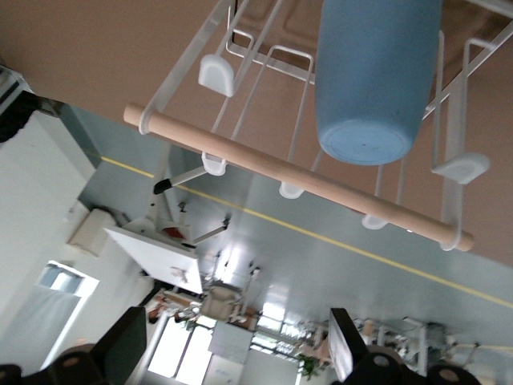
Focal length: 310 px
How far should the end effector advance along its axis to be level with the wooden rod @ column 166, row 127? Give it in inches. It's 1.8 inches.
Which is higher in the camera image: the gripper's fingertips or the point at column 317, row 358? In the camera image, the gripper's fingertips appear higher than the point at column 317, row 358.
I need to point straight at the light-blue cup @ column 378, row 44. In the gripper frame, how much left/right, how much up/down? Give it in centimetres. The alignment correction needed for the light-blue cup @ column 378, row 44 in the gripper frame is 7.3 centimetres to the right and 14.1 centimetres up.
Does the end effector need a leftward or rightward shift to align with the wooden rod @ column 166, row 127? Left, that's it.
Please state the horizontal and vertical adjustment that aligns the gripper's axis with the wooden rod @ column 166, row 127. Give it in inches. To center the wooden rod @ column 166, row 127 on the tool axis, the gripper moves 2.0 inches to the left and 4.0 inches up.
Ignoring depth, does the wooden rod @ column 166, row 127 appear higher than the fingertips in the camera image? Yes.
